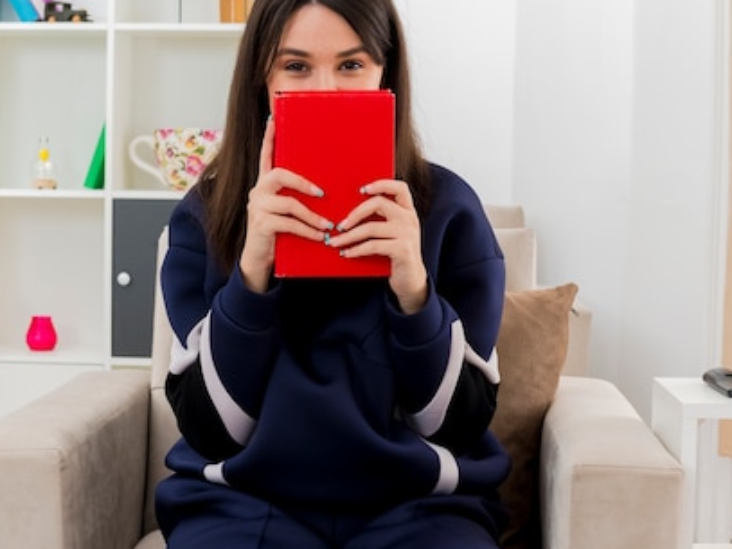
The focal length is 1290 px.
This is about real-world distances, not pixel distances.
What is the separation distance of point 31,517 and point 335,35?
64 cm

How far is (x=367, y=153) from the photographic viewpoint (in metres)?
1.34

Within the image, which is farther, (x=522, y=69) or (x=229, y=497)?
(x=522, y=69)

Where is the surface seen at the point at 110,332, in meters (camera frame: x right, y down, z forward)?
(-0.58, 0.13, 2.96)

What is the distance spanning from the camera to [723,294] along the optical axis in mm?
2619

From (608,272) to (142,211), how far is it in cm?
108

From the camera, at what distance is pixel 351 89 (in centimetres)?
151

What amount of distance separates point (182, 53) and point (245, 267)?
1874 mm

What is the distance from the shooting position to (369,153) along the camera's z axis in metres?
1.34

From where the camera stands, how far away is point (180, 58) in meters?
3.19

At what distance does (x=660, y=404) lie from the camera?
1742 millimetres

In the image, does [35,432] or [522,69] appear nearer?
[35,432]

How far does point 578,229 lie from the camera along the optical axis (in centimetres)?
301

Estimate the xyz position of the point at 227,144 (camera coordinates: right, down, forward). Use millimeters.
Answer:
(-172, -162, 1622)

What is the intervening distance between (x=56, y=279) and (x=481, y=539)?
2.10 meters

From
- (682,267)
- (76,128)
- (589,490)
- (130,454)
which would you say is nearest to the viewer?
(589,490)

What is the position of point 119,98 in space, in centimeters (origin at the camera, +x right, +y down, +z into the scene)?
(-56, -40, 299)

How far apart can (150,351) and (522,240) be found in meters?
1.18

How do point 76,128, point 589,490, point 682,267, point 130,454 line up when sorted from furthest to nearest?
point 76,128, point 682,267, point 130,454, point 589,490

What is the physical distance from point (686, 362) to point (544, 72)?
0.76 m

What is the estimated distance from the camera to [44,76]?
10.7 ft

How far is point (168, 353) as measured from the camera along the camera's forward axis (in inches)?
74.5

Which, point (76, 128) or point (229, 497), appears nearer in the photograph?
point (229, 497)
